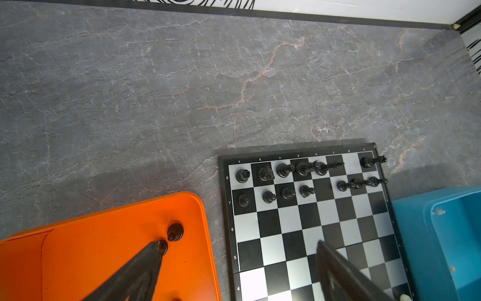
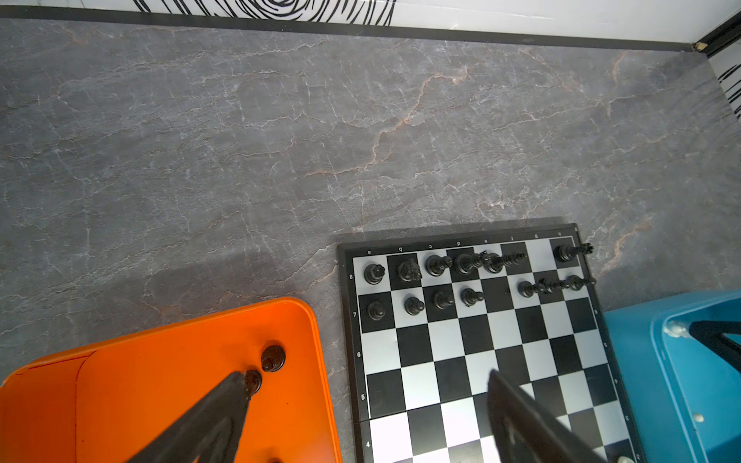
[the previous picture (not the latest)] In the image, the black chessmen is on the right.
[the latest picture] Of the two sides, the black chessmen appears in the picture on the right.
